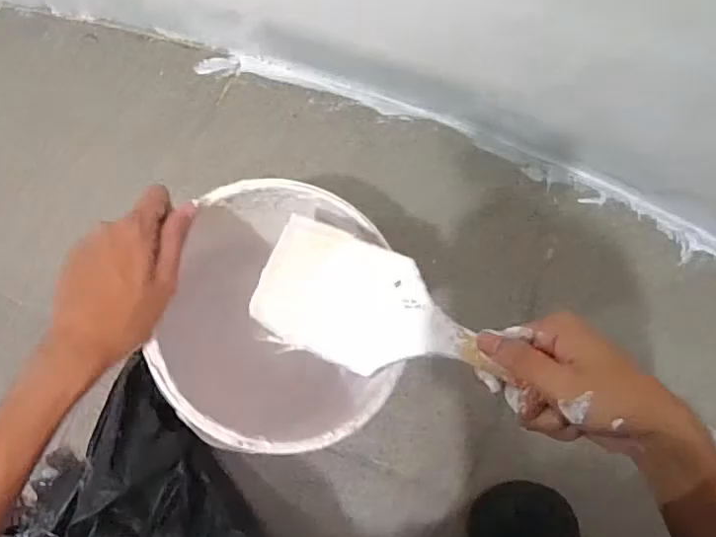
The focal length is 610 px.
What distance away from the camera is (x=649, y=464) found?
1.057 ft

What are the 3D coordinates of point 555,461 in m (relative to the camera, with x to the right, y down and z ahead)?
(0.203, 0.190, 0.568)

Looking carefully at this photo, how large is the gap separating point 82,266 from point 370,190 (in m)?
0.36

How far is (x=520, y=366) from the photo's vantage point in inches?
13.29

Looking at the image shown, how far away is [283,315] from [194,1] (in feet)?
1.40

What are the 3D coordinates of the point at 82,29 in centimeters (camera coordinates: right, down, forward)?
(-35.1, -31.9, 69.6)

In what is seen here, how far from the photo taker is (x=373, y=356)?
366 millimetres

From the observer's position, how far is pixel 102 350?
0.31 m

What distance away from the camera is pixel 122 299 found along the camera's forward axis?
0.33m

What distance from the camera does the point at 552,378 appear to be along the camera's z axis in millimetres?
326

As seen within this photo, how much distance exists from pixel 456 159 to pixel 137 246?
40.7 centimetres

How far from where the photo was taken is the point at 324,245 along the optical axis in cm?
37.7

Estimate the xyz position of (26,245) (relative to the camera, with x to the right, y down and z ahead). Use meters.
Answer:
(-0.377, -0.029, 0.625)

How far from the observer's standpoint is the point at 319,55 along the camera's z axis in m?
0.63

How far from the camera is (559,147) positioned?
0.63 metres
